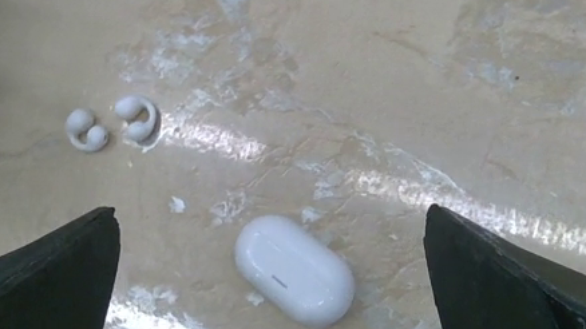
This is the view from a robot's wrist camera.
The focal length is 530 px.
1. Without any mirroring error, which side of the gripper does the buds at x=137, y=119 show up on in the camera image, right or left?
left
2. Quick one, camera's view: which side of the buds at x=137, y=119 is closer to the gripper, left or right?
right
